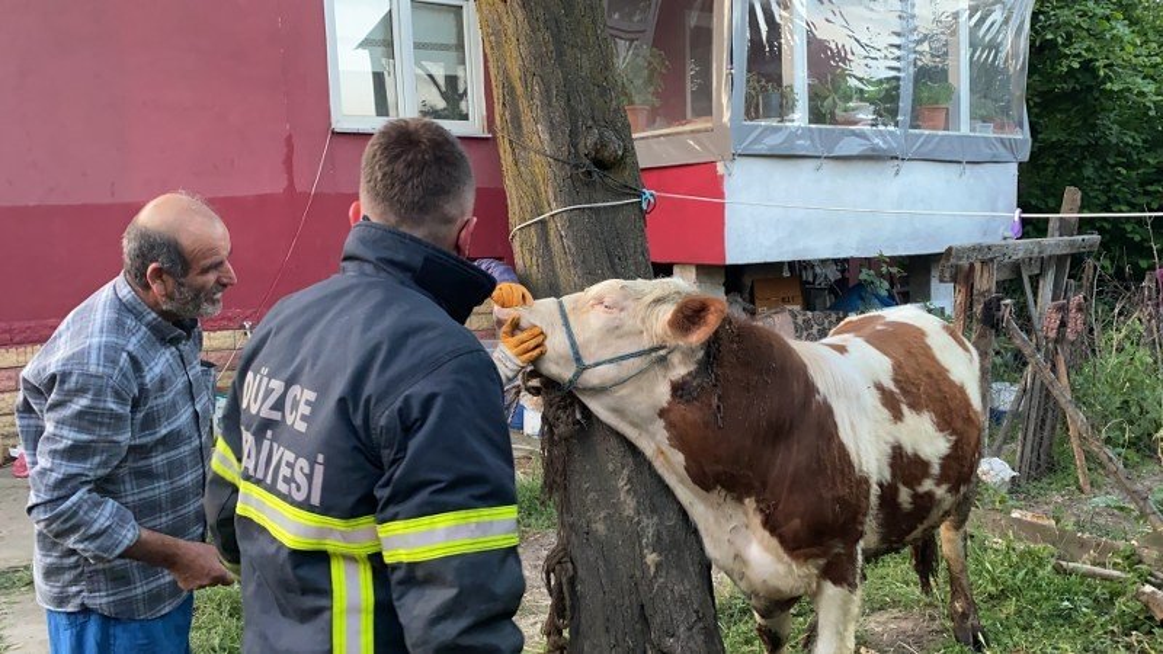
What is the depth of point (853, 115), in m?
8.258
